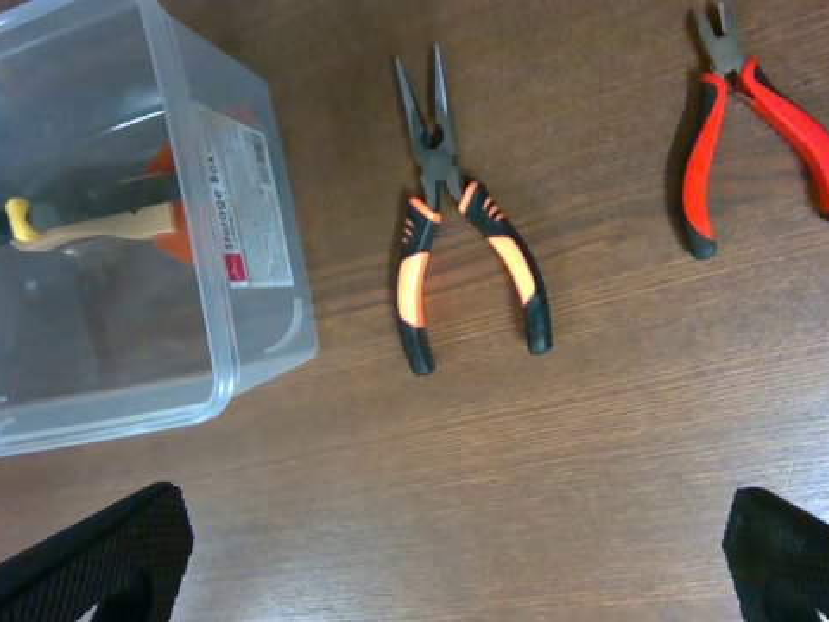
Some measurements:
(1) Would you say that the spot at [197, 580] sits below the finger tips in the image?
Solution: Yes.
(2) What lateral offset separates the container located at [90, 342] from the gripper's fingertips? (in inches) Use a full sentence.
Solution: The TCP must translate sideways to align with the container, by 9.5 inches left.
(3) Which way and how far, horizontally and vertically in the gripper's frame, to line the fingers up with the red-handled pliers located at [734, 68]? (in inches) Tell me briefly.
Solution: Go 4.8 inches right and 2.6 inches up.
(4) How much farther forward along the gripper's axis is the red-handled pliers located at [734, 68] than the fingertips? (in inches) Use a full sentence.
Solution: The axial distance from the jaws to the red-handled pliers located at [734, 68] is 7.8 inches.
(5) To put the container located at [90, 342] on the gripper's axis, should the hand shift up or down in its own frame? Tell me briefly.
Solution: You'd move down.
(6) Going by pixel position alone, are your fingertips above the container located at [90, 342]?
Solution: No.
